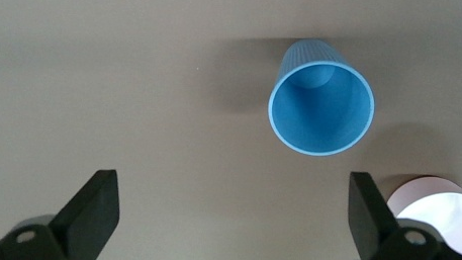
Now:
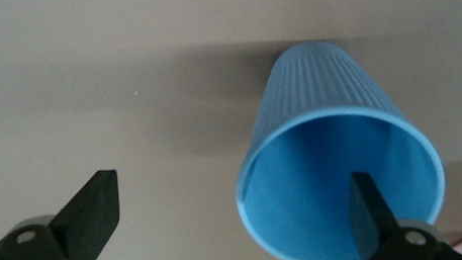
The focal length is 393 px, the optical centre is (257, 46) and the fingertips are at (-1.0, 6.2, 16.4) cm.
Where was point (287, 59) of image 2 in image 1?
[292, 47]
